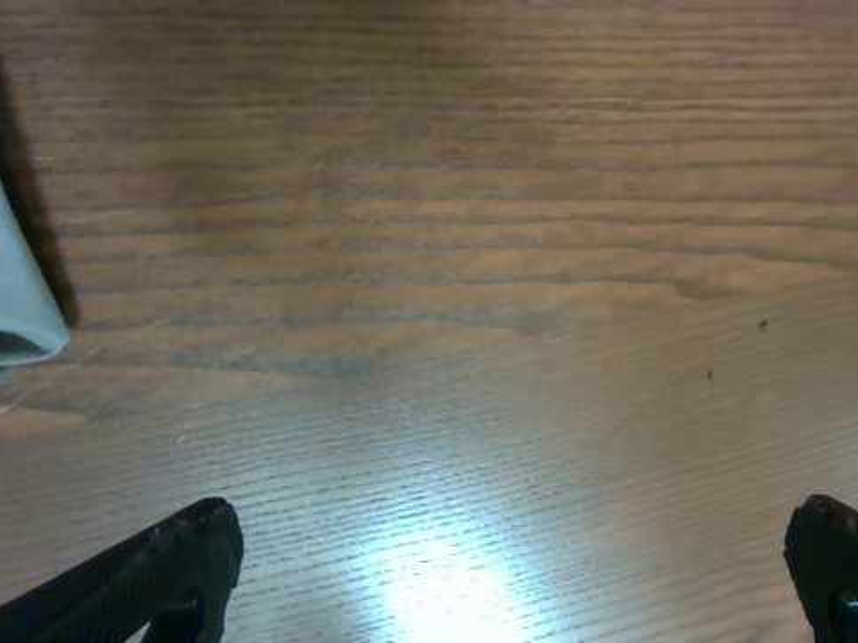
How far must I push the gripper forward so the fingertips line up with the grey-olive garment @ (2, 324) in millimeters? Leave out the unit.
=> 85
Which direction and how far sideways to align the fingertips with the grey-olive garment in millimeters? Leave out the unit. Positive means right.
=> -156
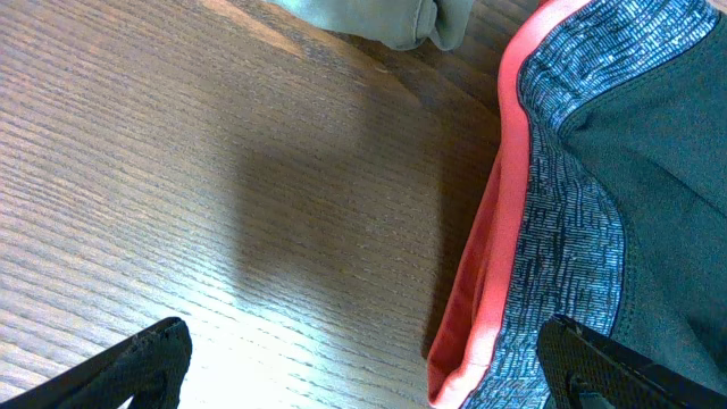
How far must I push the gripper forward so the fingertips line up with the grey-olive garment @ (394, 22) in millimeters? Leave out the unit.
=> 99
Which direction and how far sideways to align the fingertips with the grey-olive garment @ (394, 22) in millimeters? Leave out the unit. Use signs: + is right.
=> 12
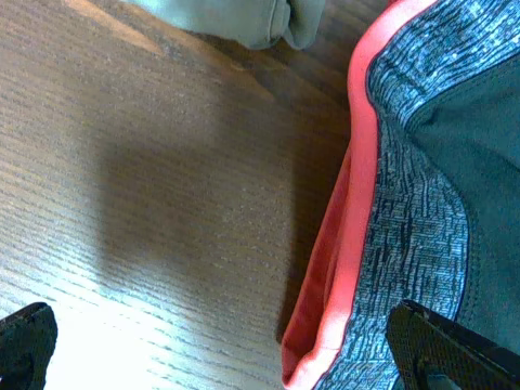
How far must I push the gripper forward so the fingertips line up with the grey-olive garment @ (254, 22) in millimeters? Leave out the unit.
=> 99
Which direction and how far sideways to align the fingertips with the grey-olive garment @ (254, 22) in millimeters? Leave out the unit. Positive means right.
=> 14
